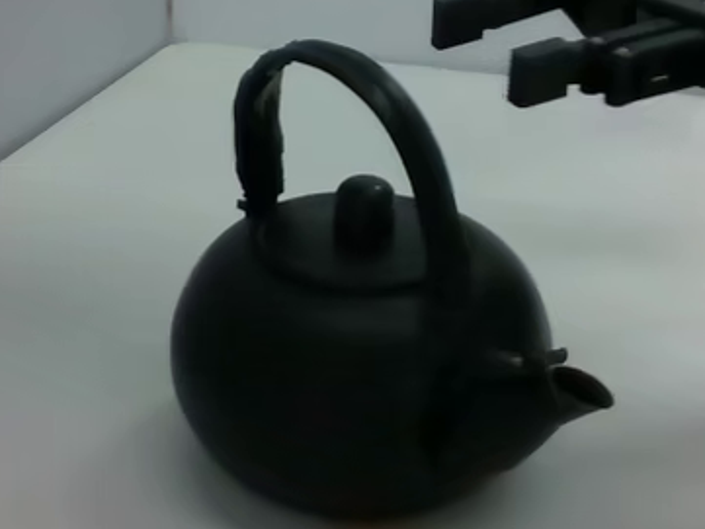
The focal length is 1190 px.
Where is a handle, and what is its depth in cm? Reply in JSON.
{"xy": [260, 139], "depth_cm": 41.2}
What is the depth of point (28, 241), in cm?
60.5
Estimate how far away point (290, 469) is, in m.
0.380
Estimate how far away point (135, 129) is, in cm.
74.2
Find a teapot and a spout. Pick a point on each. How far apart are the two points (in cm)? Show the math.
Teapot: pixel (368, 364), depth ≈ 35.9 cm
Spout: pixel (580, 393), depth ≈ 35.0 cm
Difference in the image plane ≈ 6.2 cm
Depth difference = 35.9 − 35.0 = 0.9 cm
Straight-line distance = √(difference in the image plane² + depth difference²) = √(6.2² + 0.9²) = 6.3 cm
